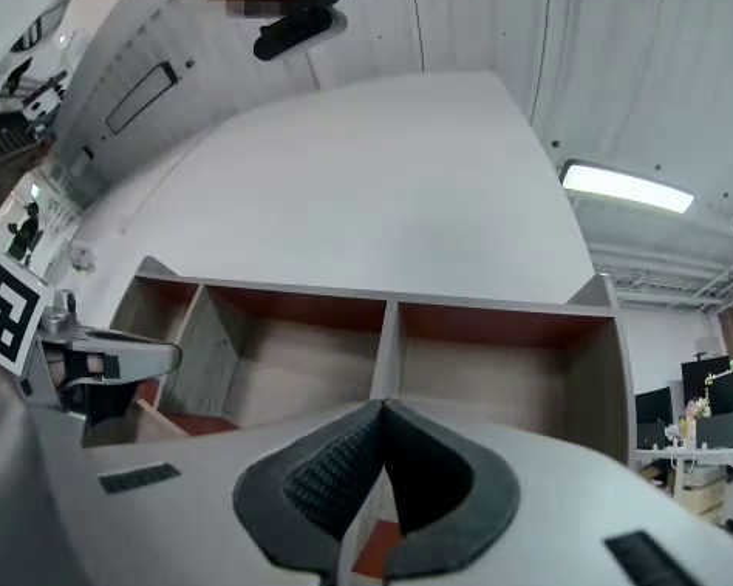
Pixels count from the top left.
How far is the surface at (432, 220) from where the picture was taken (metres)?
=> Approx. 0.462 metres
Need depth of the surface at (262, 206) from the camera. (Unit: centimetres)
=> Approx. 64.0 centimetres
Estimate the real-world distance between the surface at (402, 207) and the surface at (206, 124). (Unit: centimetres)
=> Approx. 232.0 centimetres
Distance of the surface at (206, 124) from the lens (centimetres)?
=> Approx. 161.6 centimetres
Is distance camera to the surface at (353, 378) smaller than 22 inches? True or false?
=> True
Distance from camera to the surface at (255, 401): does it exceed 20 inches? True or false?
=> False
